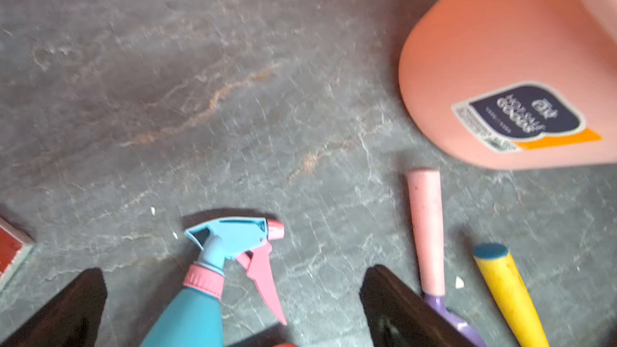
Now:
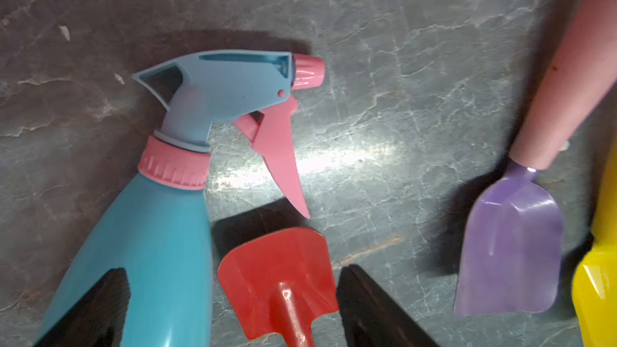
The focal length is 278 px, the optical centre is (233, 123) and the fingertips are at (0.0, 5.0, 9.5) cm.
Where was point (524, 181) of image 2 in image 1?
[441, 309]
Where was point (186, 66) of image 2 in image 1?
[212, 226]
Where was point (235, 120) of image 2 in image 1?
[237, 256]
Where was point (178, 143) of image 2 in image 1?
[207, 266]
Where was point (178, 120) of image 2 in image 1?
[207, 255]
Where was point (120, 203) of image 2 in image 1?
[168, 311]
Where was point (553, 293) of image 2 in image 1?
out of view
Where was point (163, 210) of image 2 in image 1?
[198, 305]
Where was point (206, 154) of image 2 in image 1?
[222, 276]
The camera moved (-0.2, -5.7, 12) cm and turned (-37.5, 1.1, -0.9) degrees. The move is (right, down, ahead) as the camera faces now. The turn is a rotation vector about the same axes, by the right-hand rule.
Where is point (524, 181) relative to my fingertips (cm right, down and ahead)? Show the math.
Same point in image 1: (441, 309)
Lens distortion: small
Without the rotation = (441, 309) rotated by (37.5, -1.1, 0.9) degrees = (398, 107)
Parallax in x = 398 - 524 = -126 px
Pixels from centre = 398 - 233 = 165 px
Depth = (focal length × move right - pixels from centre × move ahead) / parallax = (278 × (-0.2) - 165 × 12) / (-126) = (-55.6 - 1980) / (-126) = -2035.6 / (-126) = 16.2 cm
Right of the camera ≈ 17.1 cm
Down from the camera ≈ 3.2 cm
Offset = (right, down, depth) - fingertips = (17.1, 3.2, 16.2) - (0.0, 5.0, 9.5) = (17.1, -1.8, 6.7) cm
Between the fingers? no
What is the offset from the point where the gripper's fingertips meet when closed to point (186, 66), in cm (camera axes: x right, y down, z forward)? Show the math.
Same point in image 1: (212, 226)
Lens distortion: small, but non-square pixels can throw off triangulation
Depth ≈ 12.2 cm
Right of the camera ≈ -2.1 cm
Down from the camera ≈ -2.3 cm
Offset = (right, down, depth) - fingertips = (-2.1, -2.3, 12.2) - (0.0, 5.0, 9.5) = (-2.1, -7.3, 2.7) cm
Between the fingers? no
